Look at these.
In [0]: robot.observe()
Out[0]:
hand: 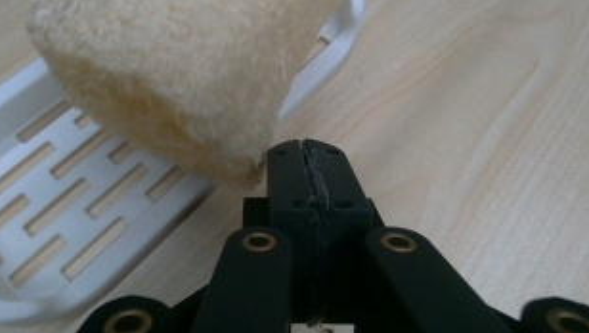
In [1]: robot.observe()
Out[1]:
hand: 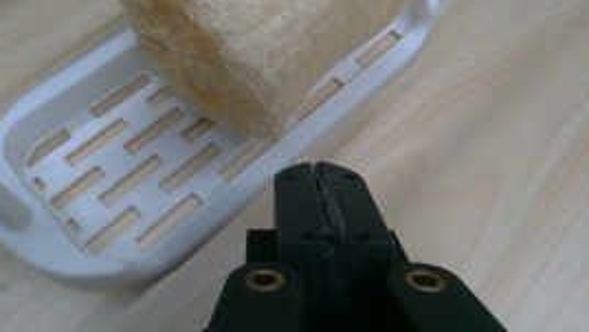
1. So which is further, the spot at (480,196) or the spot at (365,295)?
The spot at (480,196) is farther.
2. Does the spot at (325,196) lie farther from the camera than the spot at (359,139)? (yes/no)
No
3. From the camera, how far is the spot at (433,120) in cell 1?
It's about 0.166 meters away.
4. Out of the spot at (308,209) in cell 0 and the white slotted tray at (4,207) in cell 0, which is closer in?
The nearer one is the spot at (308,209) in cell 0.
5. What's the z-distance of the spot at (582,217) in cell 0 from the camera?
Around 0.141 meters.
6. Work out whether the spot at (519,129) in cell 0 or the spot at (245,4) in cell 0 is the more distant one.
That's the spot at (519,129) in cell 0.
